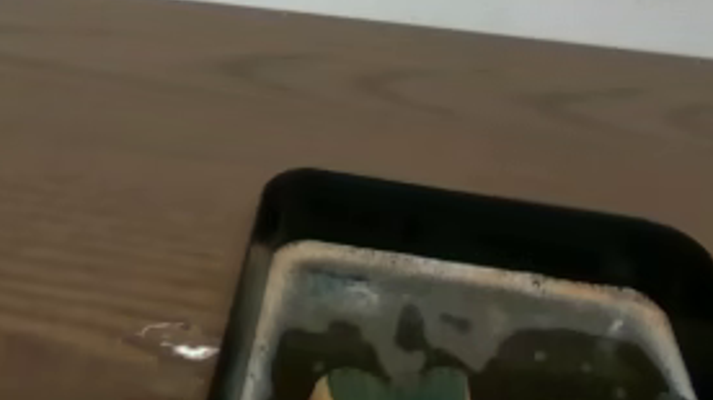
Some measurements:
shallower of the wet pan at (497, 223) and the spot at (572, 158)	the wet pan at (497, 223)
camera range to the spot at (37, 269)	34.2 centimeters
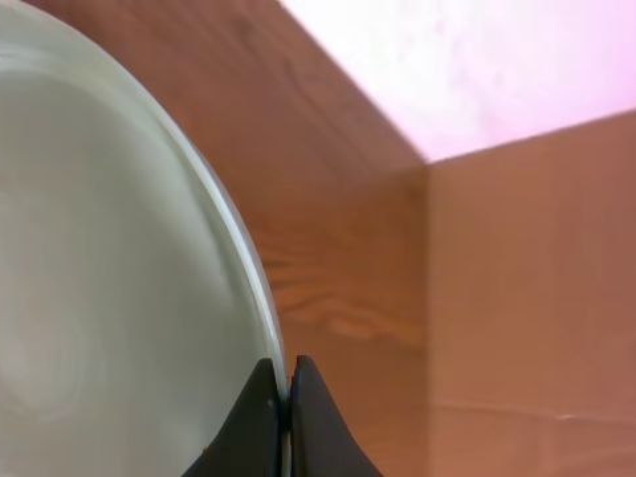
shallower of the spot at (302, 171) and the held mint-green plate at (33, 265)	the held mint-green plate at (33, 265)
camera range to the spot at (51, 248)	11.4 centimeters
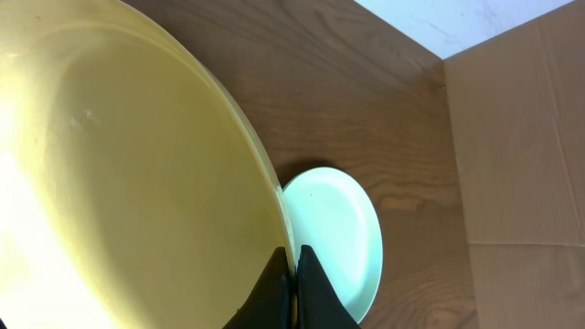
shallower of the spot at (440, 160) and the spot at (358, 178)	the spot at (358, 178)
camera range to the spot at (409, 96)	56.8 centimeters
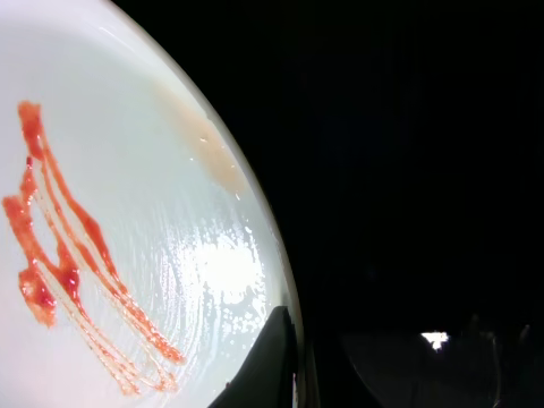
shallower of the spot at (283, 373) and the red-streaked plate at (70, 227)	the spot at (283, 373)
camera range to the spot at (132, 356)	13.1 centimeters
